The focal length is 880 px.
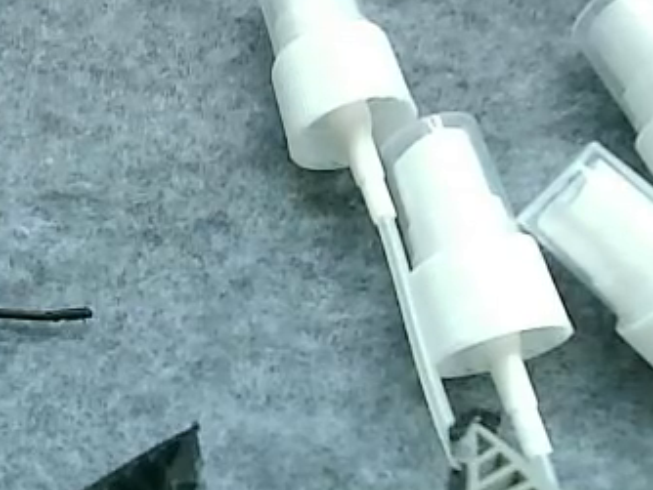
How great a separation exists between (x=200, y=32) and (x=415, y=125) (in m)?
0.053

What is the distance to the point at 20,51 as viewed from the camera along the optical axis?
182 millimetres

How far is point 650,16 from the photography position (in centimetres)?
16.1

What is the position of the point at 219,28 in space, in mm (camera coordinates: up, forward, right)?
(44, 183, -22)

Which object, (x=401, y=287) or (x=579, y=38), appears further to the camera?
(x=579, y=38)

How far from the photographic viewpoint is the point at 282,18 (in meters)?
0.165

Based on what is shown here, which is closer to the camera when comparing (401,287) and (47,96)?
(401,287)

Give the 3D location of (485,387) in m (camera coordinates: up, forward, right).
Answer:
(-0.025, 0.155, 0.027)

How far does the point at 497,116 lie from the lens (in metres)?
0.174

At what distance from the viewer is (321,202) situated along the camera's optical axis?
0.169m

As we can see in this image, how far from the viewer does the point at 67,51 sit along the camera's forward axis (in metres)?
0.182

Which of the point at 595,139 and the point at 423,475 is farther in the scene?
the point at 595,139

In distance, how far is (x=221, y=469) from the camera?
5.96 inches

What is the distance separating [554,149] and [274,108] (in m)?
0.053

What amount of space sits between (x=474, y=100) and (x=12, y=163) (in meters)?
0.091

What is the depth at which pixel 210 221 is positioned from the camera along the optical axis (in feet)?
0.551

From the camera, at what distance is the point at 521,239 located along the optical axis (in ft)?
0.481

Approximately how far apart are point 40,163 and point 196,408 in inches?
2.36

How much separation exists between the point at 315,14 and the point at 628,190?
6.0cm

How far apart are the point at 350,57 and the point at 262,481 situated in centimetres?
7.4

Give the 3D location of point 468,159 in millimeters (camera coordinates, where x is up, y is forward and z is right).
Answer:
(14, 153, 23)
